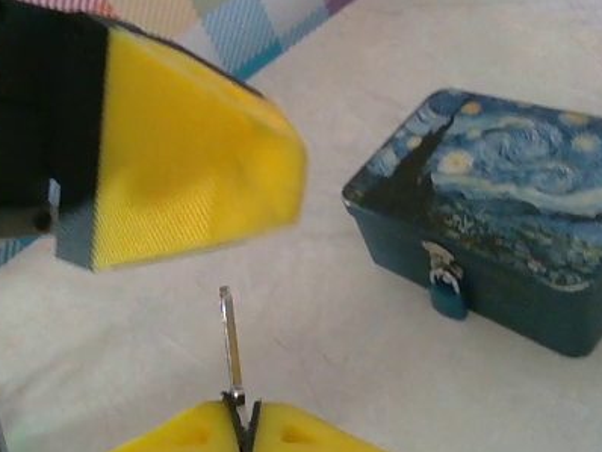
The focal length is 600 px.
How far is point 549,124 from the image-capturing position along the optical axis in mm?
403

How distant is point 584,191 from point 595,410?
12.4cm

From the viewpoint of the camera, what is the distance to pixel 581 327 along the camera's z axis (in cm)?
35.0

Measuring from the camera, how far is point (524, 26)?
0.610 meters

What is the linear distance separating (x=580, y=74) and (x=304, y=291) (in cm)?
30.4

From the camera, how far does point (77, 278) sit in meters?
0.590

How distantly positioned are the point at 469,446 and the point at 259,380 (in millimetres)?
151

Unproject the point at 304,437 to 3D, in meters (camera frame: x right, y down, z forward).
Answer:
(0.000, 0.028, 0.080)

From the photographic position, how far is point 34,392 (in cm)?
50.6

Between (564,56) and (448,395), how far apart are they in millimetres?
344

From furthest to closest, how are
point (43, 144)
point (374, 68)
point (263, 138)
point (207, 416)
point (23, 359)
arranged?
point (374, 68)
point (23, 359)
point (43, 144)
point (263, 138)
point (207, 416)

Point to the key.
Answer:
[232,339]

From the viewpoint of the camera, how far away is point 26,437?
0.475 m

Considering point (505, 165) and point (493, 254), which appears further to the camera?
point (505, 165)

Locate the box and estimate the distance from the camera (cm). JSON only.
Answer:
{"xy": [546, 207], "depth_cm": 36.1}

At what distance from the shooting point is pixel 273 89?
2.287ft

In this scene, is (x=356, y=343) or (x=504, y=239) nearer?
(x=504, y=239)

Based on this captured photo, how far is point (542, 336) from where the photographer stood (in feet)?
1.234

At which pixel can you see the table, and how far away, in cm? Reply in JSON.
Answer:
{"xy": [486, 50], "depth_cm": 60.4}

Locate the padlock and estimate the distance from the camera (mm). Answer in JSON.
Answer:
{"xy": [443, 291], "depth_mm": 406}

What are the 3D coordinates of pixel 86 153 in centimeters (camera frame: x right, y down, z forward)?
(-5.2, -1.8, 14.0)
